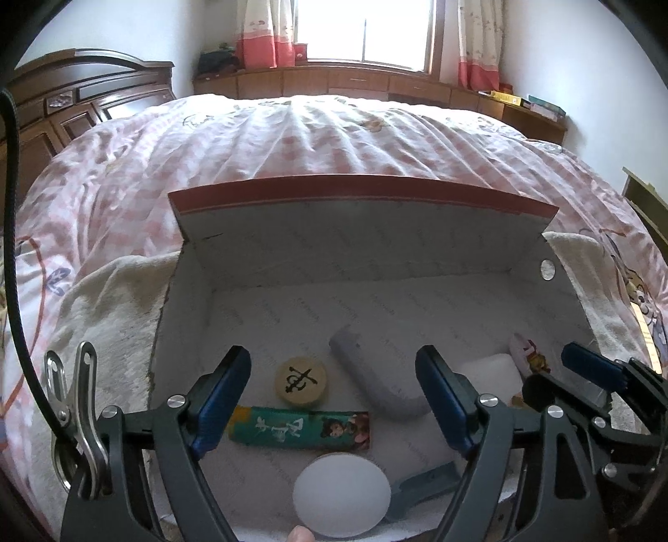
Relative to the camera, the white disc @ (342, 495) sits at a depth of 76 mm.
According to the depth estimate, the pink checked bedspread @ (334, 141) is 322 mm from the camera.
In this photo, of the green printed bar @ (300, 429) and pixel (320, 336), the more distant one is pixel (320, 336).
